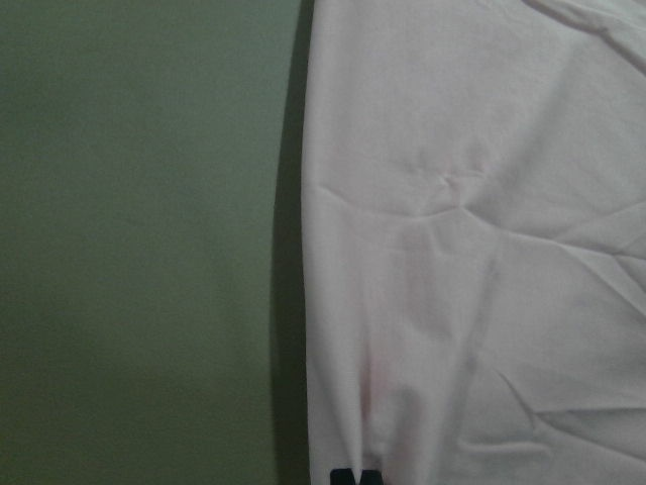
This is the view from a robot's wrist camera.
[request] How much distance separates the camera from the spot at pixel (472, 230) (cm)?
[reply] 20.2cm
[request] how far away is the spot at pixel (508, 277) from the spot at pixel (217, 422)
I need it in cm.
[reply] 13.2cm
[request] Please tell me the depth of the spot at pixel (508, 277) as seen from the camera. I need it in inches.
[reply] 8.0in
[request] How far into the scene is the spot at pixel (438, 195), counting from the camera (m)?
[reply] 0.200m
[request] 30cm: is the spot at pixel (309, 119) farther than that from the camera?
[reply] no
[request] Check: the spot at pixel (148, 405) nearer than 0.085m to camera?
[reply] no
